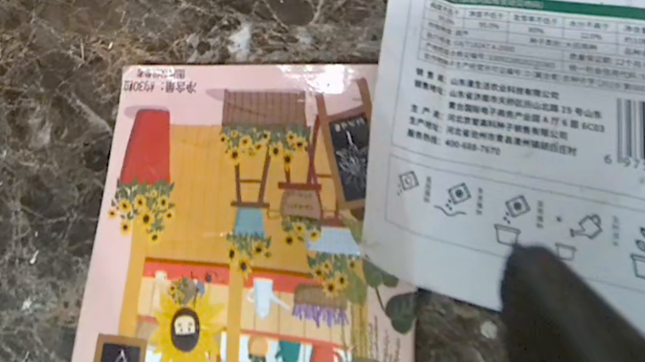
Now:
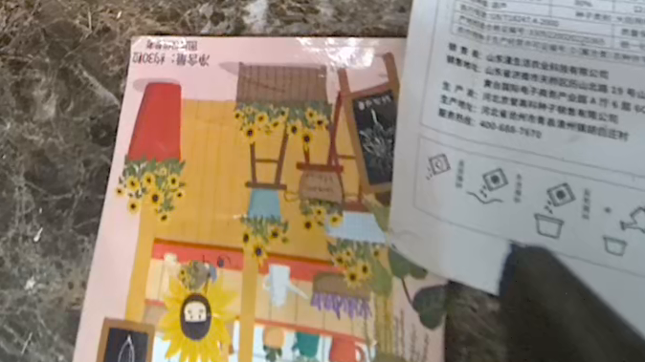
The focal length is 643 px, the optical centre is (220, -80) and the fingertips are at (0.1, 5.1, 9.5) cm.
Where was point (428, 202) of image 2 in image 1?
[398, 216]
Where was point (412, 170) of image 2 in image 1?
[384, 186]
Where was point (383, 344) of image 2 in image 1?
[359, 349]
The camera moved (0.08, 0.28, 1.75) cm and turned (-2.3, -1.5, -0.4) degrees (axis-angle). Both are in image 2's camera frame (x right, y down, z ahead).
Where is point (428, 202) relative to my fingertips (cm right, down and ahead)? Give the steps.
Match in image 1: (398, 216)
Lens distortion: small
Corrected for the turn = (398, 216) rotated by (2.3, 1.5, 0.4) degrees = (411, 189)
Shift in x = 411 - 428 = -17 px
Pixels from centre = 411 - 220 = 191 px
Depth = (focal length × move right - pixels from centre × move ahead) / shift = (643 × 0.08 - 191 × 1.75) / (-17) = (51.44 - 334.25) / (-17) = -282.81 / (-17) = 16.6 cm
Right of the camera ≈ 5.4 cm
Down from the camera ≈ 6.8 cm
From the fingertips = (right, down, depth) - fingertips = (5.4, 6.8, 16.6) - (0.1, 5.1, 9.5) = (5.3, 1.7, 7.1) cm
Between the fingers? no
